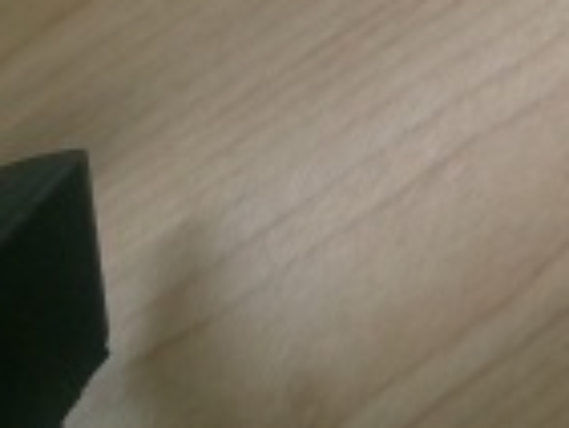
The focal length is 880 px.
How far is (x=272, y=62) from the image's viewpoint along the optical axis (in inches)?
4.76

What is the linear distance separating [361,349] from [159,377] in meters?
0.026

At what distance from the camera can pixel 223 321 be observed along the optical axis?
11.6cm

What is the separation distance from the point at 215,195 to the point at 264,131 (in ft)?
0.035

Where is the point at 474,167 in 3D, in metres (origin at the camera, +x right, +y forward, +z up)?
(0.025, 0.114, 0.006)

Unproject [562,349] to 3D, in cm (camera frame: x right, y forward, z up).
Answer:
(3.5, 10.8, -1.7)

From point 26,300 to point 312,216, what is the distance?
4.5 cm

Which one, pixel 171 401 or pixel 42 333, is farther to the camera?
pixel 171 401

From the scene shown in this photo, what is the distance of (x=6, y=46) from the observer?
0.419 ft

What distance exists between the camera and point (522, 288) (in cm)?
11.0

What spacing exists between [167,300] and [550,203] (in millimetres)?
51

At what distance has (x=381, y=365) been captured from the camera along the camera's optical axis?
0.366ft

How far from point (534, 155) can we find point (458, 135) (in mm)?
10

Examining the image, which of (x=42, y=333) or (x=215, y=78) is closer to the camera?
(x=42, y=333)

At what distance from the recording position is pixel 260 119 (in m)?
0.120

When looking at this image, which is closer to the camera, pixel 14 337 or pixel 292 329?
pixel 14 337

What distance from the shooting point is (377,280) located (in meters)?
0.113

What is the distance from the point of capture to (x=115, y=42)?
0.411 ft

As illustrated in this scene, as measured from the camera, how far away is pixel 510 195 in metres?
0.112

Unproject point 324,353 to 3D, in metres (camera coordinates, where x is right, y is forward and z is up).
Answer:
(0.005, 0.113, -0.017)

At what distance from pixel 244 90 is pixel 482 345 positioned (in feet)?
0.152
